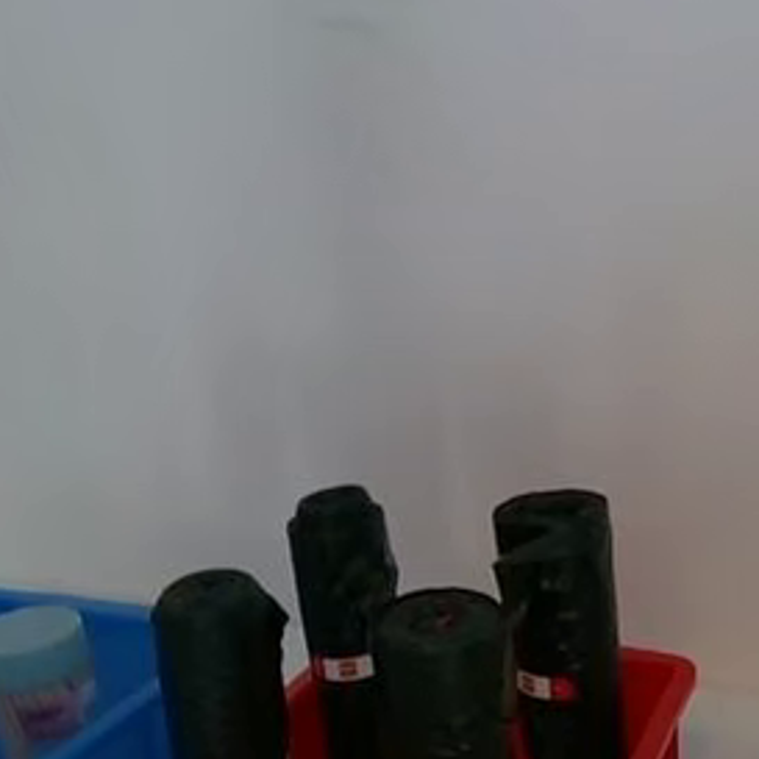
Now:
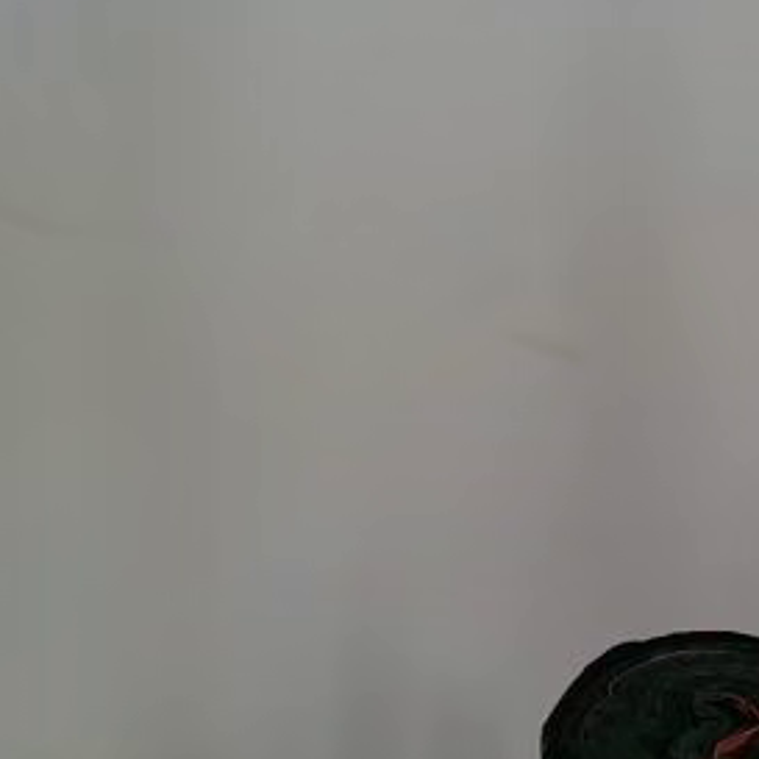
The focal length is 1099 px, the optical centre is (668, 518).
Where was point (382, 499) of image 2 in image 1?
[215, 195]
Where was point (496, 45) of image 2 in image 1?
out of view
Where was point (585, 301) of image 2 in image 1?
out of view
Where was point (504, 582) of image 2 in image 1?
[342, 252]
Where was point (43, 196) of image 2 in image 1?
out of view
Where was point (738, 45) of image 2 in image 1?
out of view
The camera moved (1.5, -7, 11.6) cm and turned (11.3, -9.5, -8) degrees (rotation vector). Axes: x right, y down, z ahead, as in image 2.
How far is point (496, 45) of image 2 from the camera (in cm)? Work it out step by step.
In image 1: out of view, so can't triangulate
Depth: about 47.2 cm
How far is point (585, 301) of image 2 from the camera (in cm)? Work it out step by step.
In image 1: out of view, so can't triangulate
Depth: about 47.2 cm
